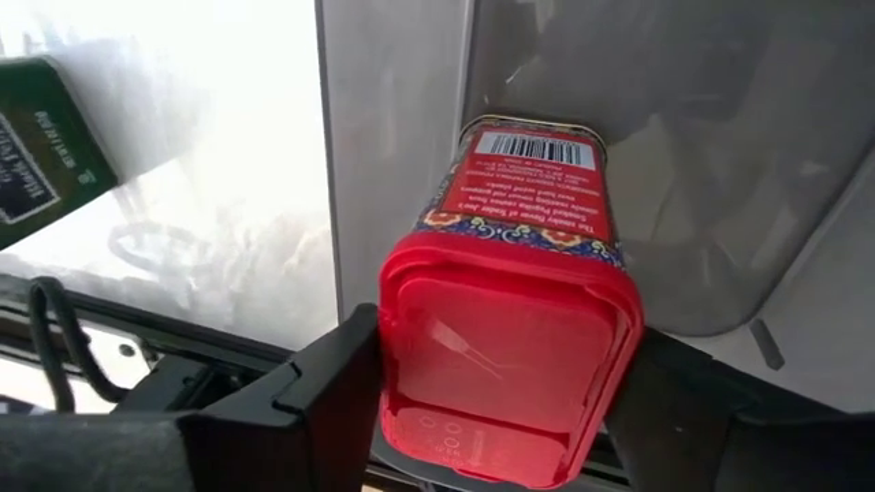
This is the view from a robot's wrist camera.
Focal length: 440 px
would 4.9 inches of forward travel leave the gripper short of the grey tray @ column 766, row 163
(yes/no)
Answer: no
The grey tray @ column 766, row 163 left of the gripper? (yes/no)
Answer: no
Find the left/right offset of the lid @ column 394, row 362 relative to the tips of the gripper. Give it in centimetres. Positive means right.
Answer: -1.9
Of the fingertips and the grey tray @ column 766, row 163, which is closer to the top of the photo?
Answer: the grey tray @ column 766, row 163
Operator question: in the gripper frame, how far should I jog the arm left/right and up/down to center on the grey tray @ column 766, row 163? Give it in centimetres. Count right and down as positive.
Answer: (9.8, -3.3)
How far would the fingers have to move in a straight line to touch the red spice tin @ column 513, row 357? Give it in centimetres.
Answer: 3.1
